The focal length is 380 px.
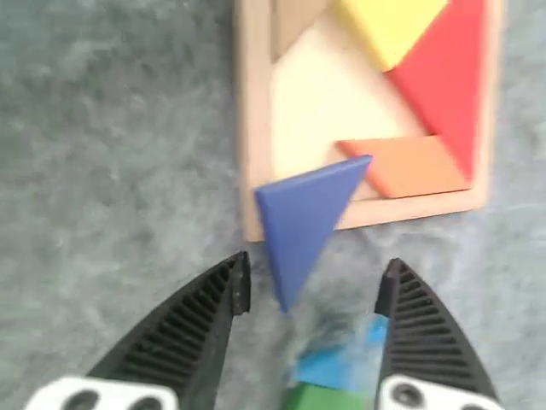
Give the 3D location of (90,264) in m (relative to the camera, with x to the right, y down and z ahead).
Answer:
(-0.062, 0.019, 0.125)

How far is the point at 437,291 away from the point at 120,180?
6.09 inches

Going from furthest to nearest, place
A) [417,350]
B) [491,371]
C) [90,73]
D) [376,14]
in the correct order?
1. [491,371]
2. [376,14]
3. [90,73]
4. [417,350]

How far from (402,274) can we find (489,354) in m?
0.149

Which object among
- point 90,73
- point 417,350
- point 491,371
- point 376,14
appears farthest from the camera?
point 491,371

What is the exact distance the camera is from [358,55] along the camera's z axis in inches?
6.04

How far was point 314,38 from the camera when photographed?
0.473ft

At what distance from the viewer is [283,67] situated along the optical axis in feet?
0.462

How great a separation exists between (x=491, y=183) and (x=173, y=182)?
16.2 cm

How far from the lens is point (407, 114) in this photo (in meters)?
0.167

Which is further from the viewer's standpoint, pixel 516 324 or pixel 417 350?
pixel 516 324

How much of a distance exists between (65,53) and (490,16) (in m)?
0.170

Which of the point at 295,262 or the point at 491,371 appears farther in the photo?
the point at 491,371

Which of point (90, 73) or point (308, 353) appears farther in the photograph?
point (308, 353)

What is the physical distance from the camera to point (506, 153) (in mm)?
202

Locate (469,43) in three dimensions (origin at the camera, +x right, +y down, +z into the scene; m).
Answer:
(0.081, -0.069, 0.166)

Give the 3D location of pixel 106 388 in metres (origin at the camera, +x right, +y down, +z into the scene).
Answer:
(-0.032, 0.034, 0.071)

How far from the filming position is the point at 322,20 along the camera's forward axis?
0.145 metres

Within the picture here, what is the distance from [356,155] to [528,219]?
132 millimetres

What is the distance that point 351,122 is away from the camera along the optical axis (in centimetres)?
15.7

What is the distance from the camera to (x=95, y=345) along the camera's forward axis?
5.10 inches

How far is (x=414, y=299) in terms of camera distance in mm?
104

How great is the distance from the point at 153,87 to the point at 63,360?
0.094 m
